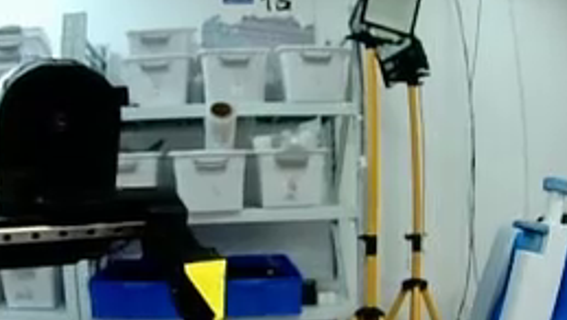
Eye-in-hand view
Prompt: For a two-finger grasp, how wide is the white box located at [211, 178] (cm)?
Response: 26 cm

